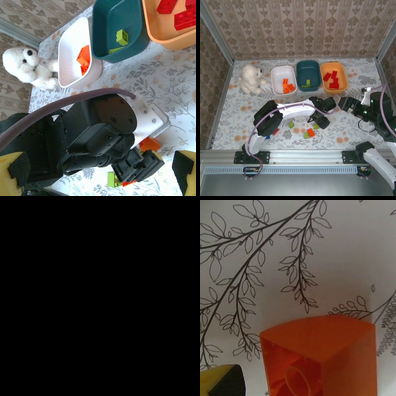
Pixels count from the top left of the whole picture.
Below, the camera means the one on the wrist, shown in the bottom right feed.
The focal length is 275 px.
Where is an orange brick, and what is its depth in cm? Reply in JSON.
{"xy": [318, 376], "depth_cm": 8.6}
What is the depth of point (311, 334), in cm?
9.6
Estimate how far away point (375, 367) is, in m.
0.100
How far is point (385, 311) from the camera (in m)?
0.109
